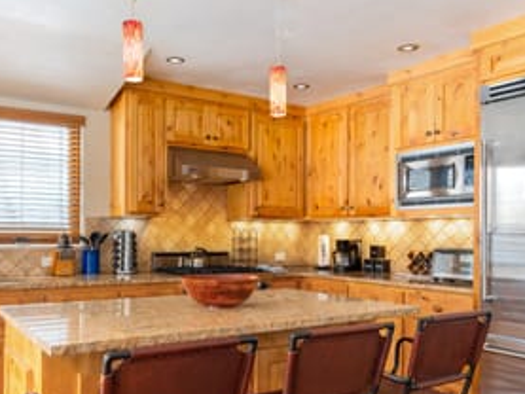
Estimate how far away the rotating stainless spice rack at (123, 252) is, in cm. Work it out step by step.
Opposite edges: (124, 229), (124, 275)
True size ≈ 39.0 cm
Apparent size = 275 - 229 = 46 px
Focal length ≈ 510 px
Depth = focal length · true size / apparent size = 510 · 39.0 / 46 = 432.4 cm
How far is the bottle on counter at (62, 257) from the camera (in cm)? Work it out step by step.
Opposite edges: (64, 233), (64, 276)
True size ≈ 34.8 cm
Apparent size = 276 - 233 = 43 px
Depth = focal length · true size / apparent size = 510 · 34.8 / 43 = 412.7 cm
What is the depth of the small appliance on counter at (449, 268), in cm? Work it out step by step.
Opposite edges: (429, 266), (473, 266)
True size ≈ 33.0 cm
Apparent size = 473 - 429 = 44 px
Depth = focal length · true size / apparent size = 510 · 33.0 / 44 = 382.5 cm
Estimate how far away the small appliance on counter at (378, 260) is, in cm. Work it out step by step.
Opposite edges: (376, 244), (376, 275)
True size ≈ 27.9 cm
Apparent size = 275 - 244 = 31 px
Depth = focal length · true size / apparent size = 510 · 27.9 / 31 = 459.0 cm
